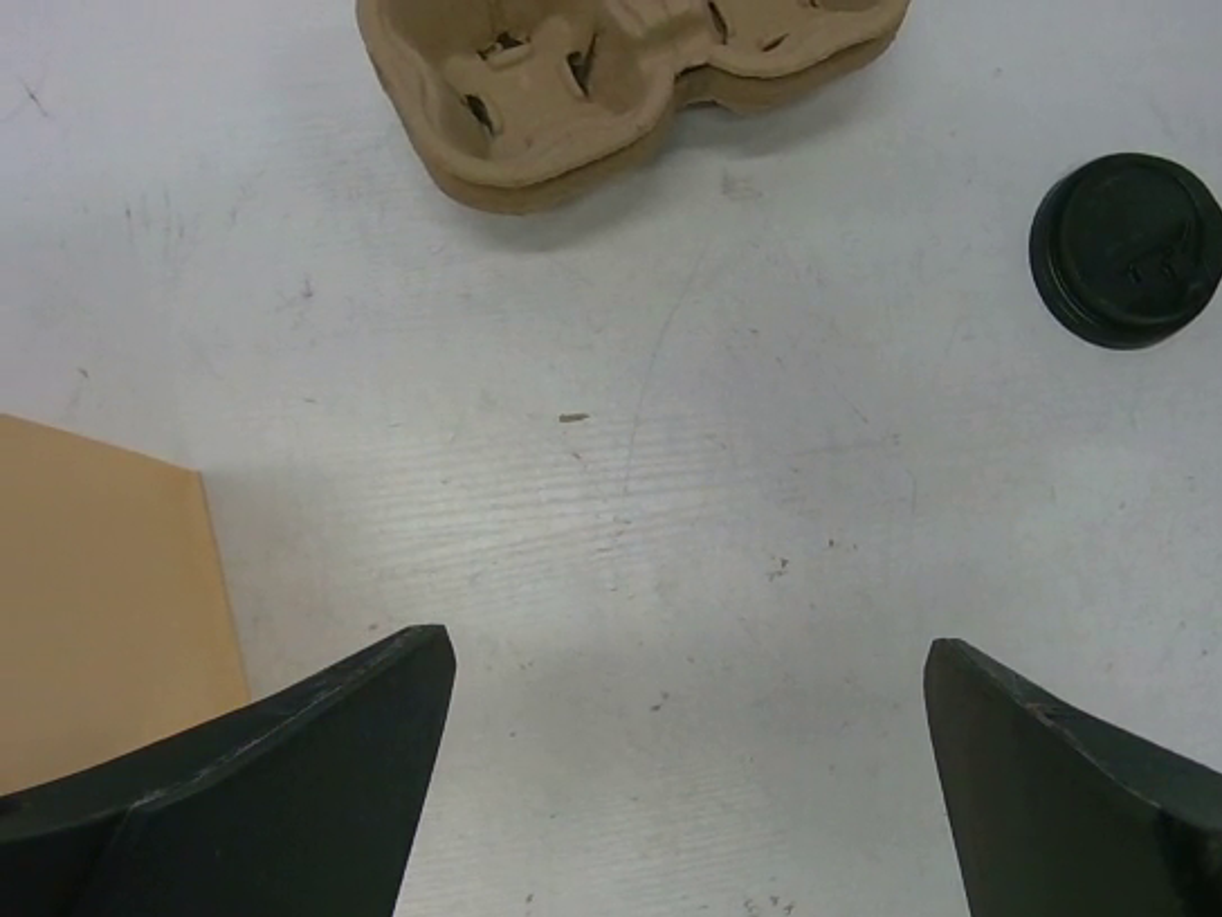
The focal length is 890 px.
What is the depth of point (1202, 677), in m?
0.42
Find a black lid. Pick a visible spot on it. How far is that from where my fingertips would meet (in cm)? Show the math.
Where the fingertips would meet: pixel (684, 651), depth ≈ 14.9 cm
Black lid: pixel (1131, 241), depth ≈ 40.4 cm
Ahead = object depth − fingertip depth = 40.4 − 14.9 = 25.5 cm
Right of the fingertips ≈ 19.7 cm
Down from the fingertips ≈ -15.9 cm
Distance = √(ahead² + right² + down²) = √(25.5² + 19.7² + (-15.9)²) = 35.9 cm
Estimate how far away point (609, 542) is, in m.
0.39
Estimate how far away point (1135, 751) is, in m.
0.09
